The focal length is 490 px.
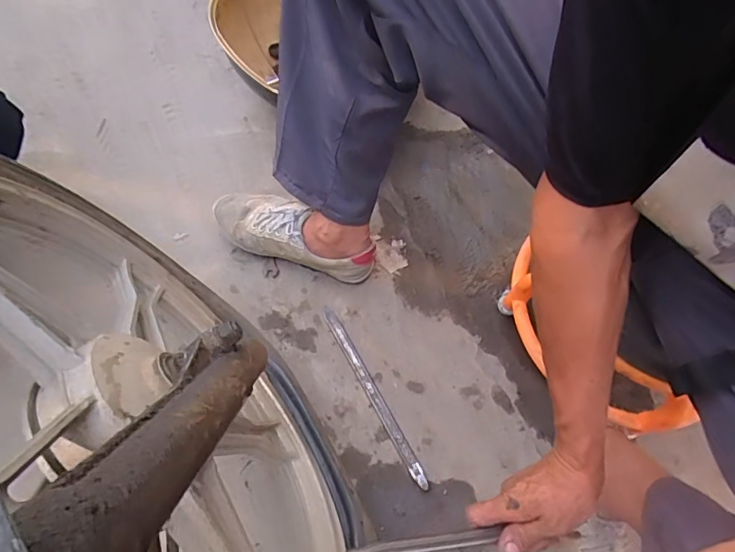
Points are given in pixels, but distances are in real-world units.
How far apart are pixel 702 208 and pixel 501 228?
21.90 inches

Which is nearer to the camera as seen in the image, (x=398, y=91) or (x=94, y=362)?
(x=94, y=362)

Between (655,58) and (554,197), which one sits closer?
(655,58)

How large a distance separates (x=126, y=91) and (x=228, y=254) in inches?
15.54

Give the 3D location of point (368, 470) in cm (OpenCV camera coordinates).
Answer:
(0.2, 26.7, 67.1)

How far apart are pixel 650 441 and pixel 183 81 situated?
1.02m

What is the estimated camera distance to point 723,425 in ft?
1.33

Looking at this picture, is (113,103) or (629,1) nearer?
(629,1)

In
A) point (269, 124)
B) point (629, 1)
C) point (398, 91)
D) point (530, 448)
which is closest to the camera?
point (629, 1)

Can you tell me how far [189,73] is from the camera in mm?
975

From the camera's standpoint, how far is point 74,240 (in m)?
0.48

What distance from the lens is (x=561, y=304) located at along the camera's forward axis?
1.294 feet

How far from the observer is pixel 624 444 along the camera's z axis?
1.994 ft

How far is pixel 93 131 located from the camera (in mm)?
895

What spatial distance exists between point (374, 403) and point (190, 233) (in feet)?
1.37

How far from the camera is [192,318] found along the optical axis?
58.5 cm

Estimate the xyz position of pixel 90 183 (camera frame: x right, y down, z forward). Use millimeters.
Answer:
(-473, -157, 840)

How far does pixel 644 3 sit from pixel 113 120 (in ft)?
2.94

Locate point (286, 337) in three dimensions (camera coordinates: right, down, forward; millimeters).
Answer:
(-125, 95, 751)

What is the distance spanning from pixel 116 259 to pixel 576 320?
46.0cm

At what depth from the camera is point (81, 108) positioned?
92.7cm

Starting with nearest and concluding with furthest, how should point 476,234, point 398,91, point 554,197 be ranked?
point 554,197 < point 398,91 < point 476,234

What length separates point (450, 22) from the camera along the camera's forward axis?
1.423ft
